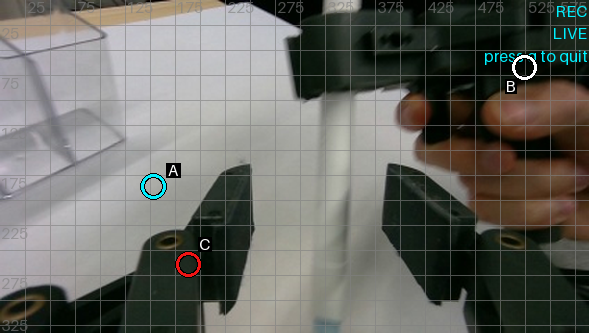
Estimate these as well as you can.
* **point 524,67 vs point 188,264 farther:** Point 524,67.
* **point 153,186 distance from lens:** 221 mm.
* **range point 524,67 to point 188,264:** 137 mm.
